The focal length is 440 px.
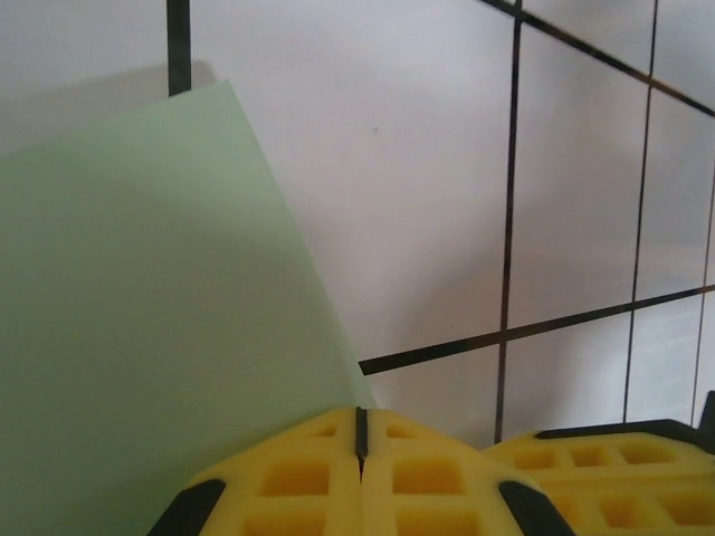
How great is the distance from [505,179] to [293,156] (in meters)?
0.074

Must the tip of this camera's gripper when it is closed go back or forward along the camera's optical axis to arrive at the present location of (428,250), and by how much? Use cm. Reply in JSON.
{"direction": "forward", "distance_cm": 2.5}

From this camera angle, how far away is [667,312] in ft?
0.754

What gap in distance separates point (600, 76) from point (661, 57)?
5.9 cm

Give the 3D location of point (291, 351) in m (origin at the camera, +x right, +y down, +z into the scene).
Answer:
(-0.013, 0.016, 0.091)

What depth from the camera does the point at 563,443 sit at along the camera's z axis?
112mm

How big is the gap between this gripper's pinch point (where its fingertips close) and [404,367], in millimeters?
28

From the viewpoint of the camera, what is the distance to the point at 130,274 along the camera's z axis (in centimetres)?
7.5

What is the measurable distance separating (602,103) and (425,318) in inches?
4.70

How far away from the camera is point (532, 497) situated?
0.197 ft

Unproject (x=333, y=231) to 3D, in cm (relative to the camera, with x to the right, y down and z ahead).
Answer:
(-0.5, -0.9, 10.0)

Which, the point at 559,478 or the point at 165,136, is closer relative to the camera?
the point at 165,136

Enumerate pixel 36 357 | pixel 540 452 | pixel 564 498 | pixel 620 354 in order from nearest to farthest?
pixel 36 357
pixel 564 498
pixel 540 452
pixel 620 354

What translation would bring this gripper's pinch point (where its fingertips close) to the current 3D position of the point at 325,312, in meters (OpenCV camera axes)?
(-0.008, -0.025, 0.003)

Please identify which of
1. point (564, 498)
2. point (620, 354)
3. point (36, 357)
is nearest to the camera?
point (36, 357)

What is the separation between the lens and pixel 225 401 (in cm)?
8.2

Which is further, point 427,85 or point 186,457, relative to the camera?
point 427,85

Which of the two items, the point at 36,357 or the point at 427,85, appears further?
the point at 427,85

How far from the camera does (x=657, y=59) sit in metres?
0.196

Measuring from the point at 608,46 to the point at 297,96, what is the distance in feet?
0.467

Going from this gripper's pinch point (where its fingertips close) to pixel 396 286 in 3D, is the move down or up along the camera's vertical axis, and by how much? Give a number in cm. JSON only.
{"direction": "up", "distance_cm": 3.0}

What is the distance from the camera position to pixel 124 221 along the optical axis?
7.4 cm

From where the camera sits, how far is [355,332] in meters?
0.107

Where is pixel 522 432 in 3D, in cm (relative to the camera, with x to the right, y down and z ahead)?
(5.9, 5.7, 15.5)

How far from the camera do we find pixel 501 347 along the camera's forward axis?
0.468 feet

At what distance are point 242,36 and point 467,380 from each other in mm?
108

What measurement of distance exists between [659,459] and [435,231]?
2.97 inches
